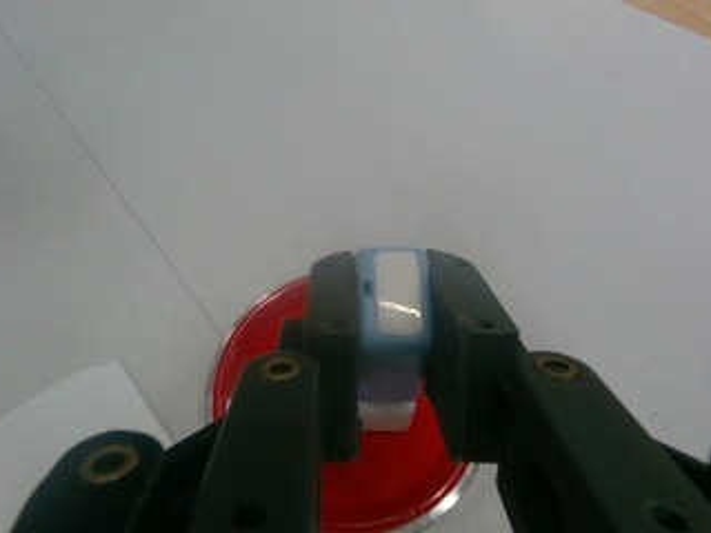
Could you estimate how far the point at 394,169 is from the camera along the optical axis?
0.673 feet

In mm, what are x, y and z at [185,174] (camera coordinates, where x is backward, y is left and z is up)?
(-202, 72, 39)

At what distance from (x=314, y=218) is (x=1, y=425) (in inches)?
4.80

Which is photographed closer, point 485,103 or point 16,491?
point 16,491

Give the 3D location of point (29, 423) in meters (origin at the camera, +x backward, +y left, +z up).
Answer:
(-0.143, 0.098, -0.047)

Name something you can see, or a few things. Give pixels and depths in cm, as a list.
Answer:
- small pale-blue stamp (392, 323): 8.8 cm

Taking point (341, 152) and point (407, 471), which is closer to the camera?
point (407, 471)

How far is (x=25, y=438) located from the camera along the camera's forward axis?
0.459 feet

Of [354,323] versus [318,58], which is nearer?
[354,323]

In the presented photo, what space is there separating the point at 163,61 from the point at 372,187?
0.452 ft

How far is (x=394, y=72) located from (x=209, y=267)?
0.461ft

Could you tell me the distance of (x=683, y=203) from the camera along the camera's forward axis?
0.646 feet

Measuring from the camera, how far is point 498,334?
0.073 m

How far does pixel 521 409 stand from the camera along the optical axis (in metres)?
0.068

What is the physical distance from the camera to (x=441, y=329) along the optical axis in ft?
0.275

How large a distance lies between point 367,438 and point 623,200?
14.5 centimetres

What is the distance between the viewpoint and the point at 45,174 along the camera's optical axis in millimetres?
201

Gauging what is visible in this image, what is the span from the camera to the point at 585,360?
0.516 ft
